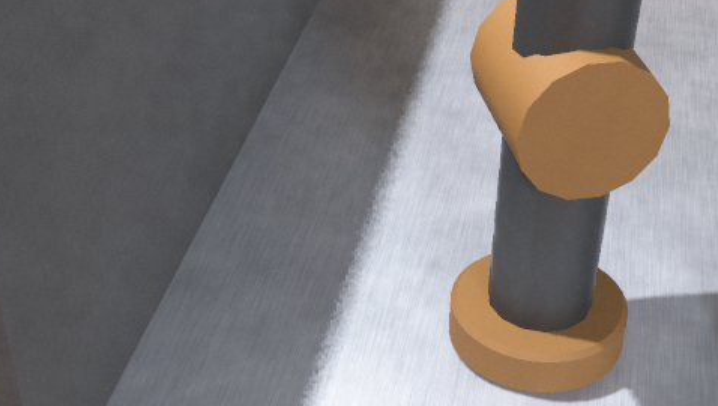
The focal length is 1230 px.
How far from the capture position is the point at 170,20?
0.837m

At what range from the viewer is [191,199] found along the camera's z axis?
0.932 meters

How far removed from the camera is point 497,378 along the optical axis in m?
0.813

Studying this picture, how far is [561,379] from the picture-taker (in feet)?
2.634

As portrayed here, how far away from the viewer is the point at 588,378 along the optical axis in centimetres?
81.1

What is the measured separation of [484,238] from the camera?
0.954 metres

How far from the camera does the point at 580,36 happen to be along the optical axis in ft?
2.248

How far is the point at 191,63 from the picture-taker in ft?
2.930

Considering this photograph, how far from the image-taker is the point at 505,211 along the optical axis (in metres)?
0.780
